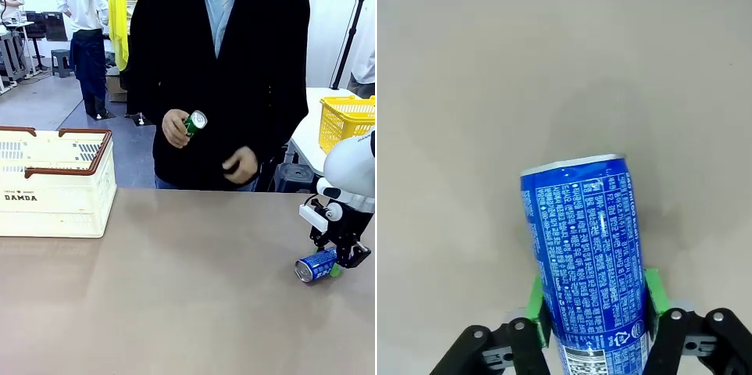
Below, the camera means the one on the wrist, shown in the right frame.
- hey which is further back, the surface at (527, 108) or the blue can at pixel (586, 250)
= surface at (527, 108)
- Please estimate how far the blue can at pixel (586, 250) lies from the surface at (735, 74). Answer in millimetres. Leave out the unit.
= 111
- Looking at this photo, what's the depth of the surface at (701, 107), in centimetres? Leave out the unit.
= 12.4
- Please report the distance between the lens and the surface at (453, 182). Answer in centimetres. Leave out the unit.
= 16.2
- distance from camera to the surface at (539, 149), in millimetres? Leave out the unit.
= 146
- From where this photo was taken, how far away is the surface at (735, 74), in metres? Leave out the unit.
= 0.116
